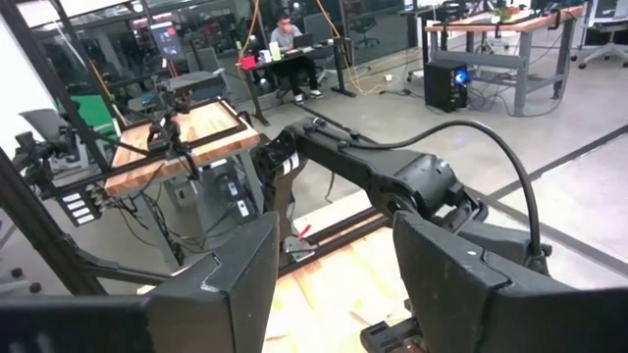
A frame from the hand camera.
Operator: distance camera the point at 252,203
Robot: 223 cm.
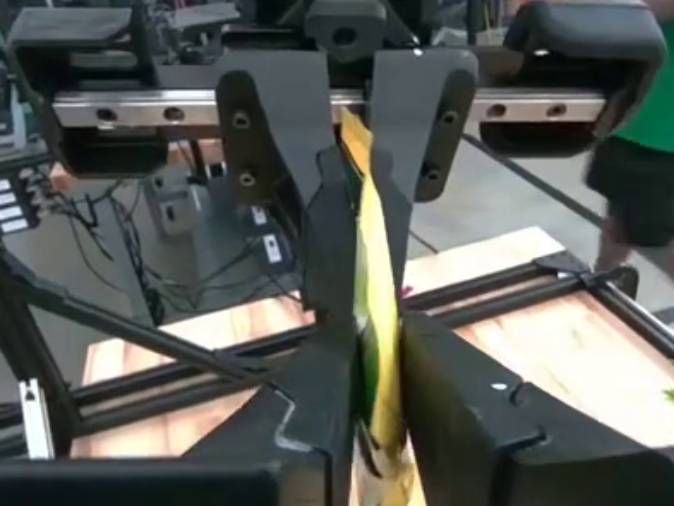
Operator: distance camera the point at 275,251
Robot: 213 cm.
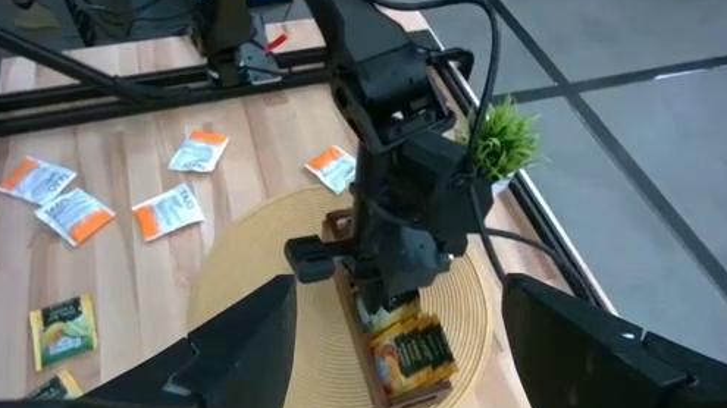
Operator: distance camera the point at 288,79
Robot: 81 cm.
